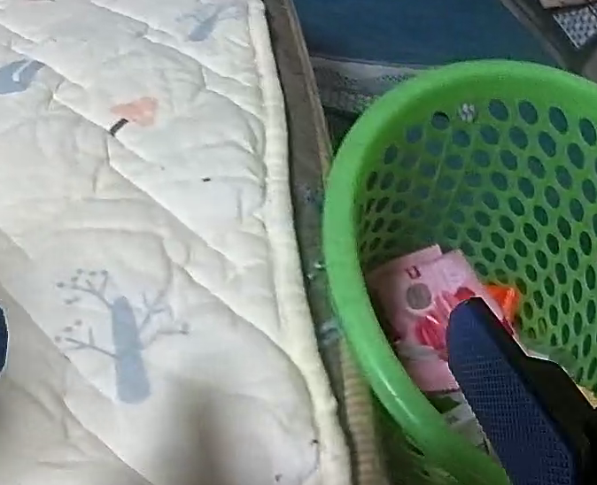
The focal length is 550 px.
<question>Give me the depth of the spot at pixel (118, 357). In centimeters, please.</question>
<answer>19.3</answer>
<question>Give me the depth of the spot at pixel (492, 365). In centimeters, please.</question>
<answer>9.7</answer>
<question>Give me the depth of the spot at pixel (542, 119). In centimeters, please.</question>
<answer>32.9</answer>
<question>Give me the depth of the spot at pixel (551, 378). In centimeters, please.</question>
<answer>8.6</answer>
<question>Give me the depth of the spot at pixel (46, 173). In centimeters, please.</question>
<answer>24.8</answer>
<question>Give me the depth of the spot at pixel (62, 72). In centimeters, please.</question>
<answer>30.1</answer>
